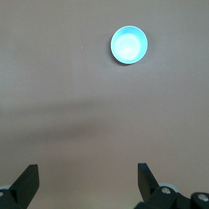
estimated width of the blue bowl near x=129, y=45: 12.5 centimetres.
